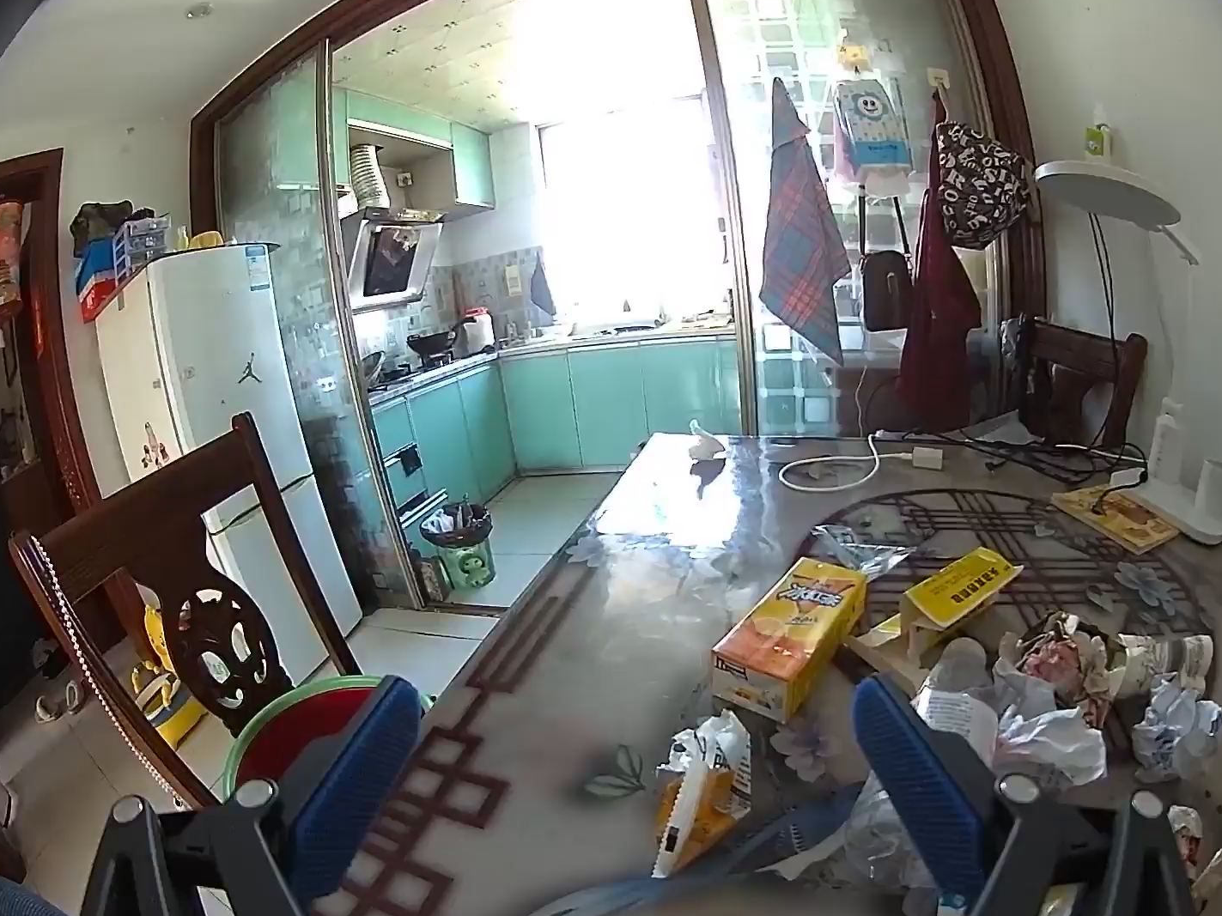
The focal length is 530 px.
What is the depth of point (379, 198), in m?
2.066
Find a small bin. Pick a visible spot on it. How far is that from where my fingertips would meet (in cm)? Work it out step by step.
Where the fingertips would meet: pixel (637, 666), depth: about 13.1 cm
Small bin: pixel (466, 553), depth: about 192.4 cm
Ahead = object depth - fingertip depth = 192.4 - 13.1 = 179.3 cm
Right of the fingertips: about -64.6 cm
Down from the fingertips: about 5.8 cm
Total distance = sqrt(ahead^2 + right^2 + down^2) = sqrt(179.3^2 + (-64.6)^2 + 5.8^2) = 190.7 cm
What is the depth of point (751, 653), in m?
0.303
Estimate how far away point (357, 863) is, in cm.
21.6
